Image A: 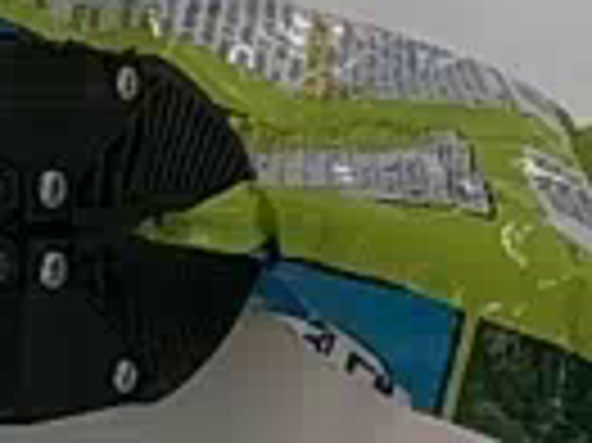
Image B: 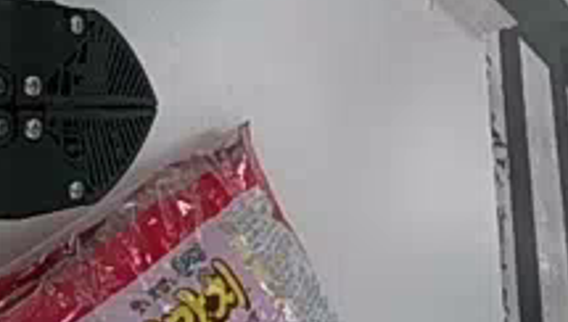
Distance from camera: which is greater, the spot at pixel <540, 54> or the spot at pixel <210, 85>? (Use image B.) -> The spot at pixel <540, 54>.
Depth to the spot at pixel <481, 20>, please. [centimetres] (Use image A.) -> 40.1 centimeters.
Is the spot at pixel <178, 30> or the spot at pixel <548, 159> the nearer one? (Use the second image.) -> The spot at pixel <178, 30>.
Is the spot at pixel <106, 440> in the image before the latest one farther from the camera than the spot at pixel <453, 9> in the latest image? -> No.
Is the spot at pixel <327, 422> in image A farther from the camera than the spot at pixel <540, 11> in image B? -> No.
